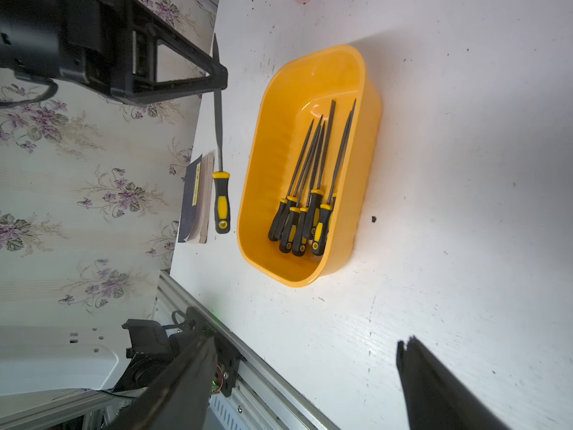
<question>I'm trying to figure out if the spot at (396, 186) or the spot at (124, 204) is closer to the camera. Which?
A) the spot at (124, 204)
B) the spot at (396, 186)</question>
<answer>B) the spot at (396, 186)</answer>
<question>Pick the nearer of the spot at (309, 146) and the spot at (504, 234).
A) the spot at (504, 234)
B) the spot at (309, 146)</question>
<answer>A) the spot at (504, 234)</answer>
<question>Estimate the distance from the camera to the spot at (348, 360).
A) 14.0 cm
B) 49.8 cm
C) 26.4 cm
D) 93.9 cm</question>
<answer>C) 26.4 cm</answer>
<question>Check if the spot at (255, 200) is closer to camera than the spot at (49, 73).
A) Yes
B) No</question>
<answer>B) No</answer>
<question>Calculate the distance from the spot at (348, 360) to the spot at (309, 146).
A) 25.5 cm
B) 46.5 cm
C) 13.9 cm</question>
<answer>A) 25.5 cm</answer>
<question>I need the actual distance from the spot at (124, 204) to the spot at (504, 234), not the on-screen one.
A) 71.2 cm
B) 49.0 cm</question>
<answer>A) 71.2 cm</answer>
<question>How far is it from the spot at (255, 200) over to the spot at (49, 73)?
A) 21.8 cm
B) 14.3 cm</question>
<answer>A) 21.8 cm</answer>
